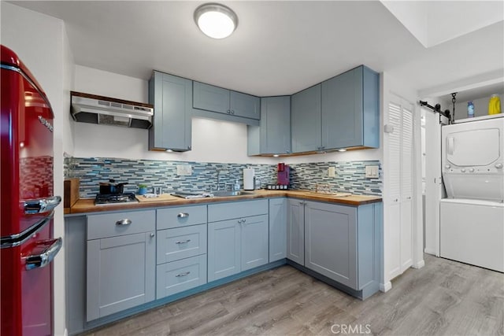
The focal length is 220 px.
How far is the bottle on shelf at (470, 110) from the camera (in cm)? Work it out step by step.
Edge pixels: (470, 101), (470, 117)
True span ~ 22.4 cm
Apparent span = 117 - 101 = 16 px
Distance from the camera = focal length * true span / apparent span = 220 * 22.4 / 16 = 308.0 cm
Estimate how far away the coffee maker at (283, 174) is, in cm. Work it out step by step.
Edge pixels: (283, 162), (283, 185)
True span ~ 33.5 cm
Apparent span = 185 - 162 = 23 px
Distance from the camera = focal length * true span / apparent span = 220 * 33.5 / 23 = 320.4 cm
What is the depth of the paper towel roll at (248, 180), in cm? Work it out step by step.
Edge pixels: (249, 167), (249, 190)
True span ~ 31.7 cm
Apparent span = 190 - 167 = 23 px
Distance from the camera = focal length * true span / apparent span = 220 * 31.7 / 23 = 303.2 cm
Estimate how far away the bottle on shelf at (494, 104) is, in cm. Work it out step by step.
Edge pixels: (494, 94), (494, 114)
True span ~ 25.6 cm
Apparent span = 114 - 94 = 20 px
Distance from the camera = focal length * true span / apparent span = 220 * 25.6 / 20 = 281.6 cm
